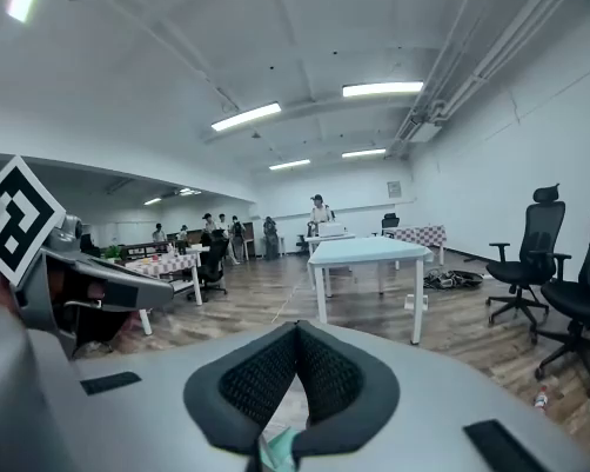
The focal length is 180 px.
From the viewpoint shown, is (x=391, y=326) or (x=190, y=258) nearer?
(x=391, y=326)

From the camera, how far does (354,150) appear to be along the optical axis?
4858 millimetres

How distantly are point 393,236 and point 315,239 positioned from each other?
1555 millimetres

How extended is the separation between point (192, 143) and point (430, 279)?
5301 mm

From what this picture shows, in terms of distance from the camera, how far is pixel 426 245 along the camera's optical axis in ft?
9.539

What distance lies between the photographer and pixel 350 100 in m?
3.056

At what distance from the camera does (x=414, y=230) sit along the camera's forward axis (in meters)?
2.965

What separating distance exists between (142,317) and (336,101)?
4.714m

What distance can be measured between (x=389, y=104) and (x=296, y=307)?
13.639ft

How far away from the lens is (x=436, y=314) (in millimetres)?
1394

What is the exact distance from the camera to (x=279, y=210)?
6.469 metres

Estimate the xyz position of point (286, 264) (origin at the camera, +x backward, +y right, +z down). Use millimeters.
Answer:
(-4906, -248, 790)

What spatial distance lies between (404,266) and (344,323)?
238.2 cm

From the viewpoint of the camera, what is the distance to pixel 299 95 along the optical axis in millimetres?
3096

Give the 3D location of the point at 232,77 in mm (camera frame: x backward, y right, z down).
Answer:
(-2382, -1107, -2783)

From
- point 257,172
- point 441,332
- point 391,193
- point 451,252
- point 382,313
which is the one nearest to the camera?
point 441,332

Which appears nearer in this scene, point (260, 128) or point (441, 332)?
point (441, 332)

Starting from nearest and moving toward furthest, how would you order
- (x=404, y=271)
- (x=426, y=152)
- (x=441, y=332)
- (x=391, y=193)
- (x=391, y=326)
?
1. (x=441, y=332)
2. (x=391, y=326)
3. (x=404, y=271)
4. (x=426, y=152)
5. (x=391, y=193)

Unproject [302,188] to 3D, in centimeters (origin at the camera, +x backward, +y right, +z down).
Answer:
(-622.8, 27.2, -169.1)

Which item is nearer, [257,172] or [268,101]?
[268,101]

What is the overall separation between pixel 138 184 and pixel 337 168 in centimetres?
756.5

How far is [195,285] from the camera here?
2.297 meters

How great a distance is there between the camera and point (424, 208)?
4.866 m
